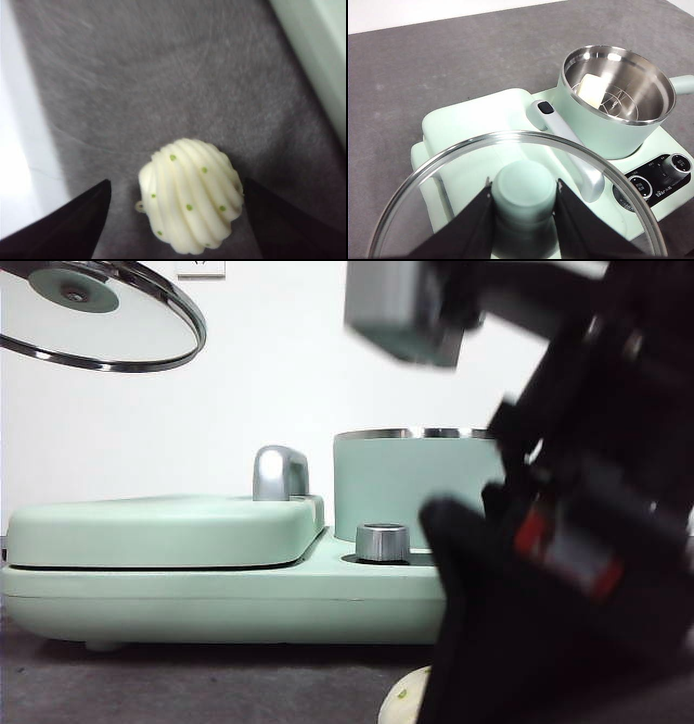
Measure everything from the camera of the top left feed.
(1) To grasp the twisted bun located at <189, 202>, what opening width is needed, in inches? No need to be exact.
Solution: I'd say 2 inches.
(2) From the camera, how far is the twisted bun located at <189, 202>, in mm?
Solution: Somewhere near 108 millimetres.
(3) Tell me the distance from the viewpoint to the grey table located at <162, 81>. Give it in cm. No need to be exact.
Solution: Somewhere near 16 centimetres.
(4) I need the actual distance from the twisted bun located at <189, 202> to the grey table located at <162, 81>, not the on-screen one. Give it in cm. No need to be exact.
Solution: About 8 centimetres.
